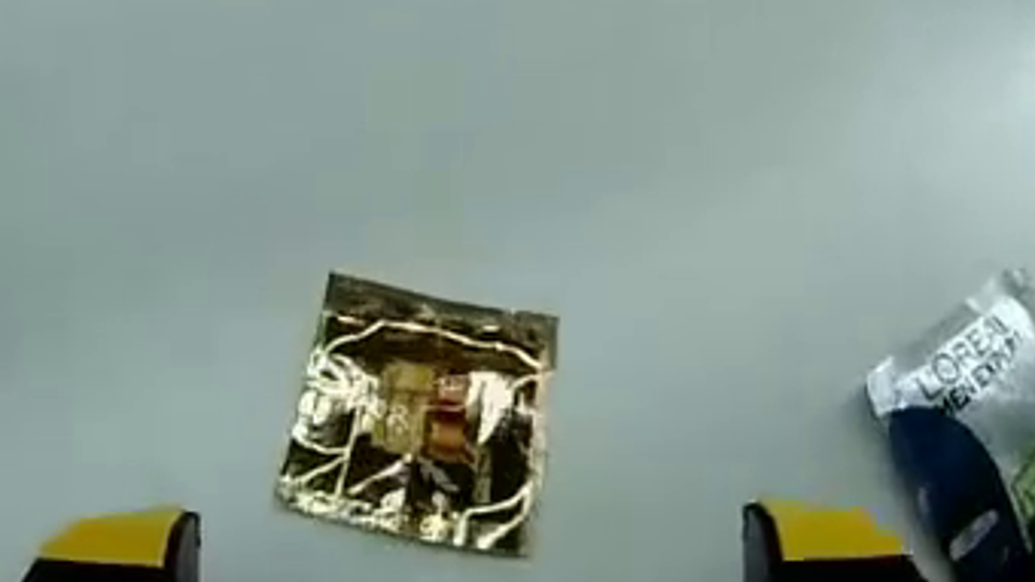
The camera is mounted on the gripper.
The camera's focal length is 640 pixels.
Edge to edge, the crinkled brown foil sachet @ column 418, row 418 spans 6.4 cm.
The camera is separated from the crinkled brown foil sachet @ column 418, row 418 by 15.8 cm.
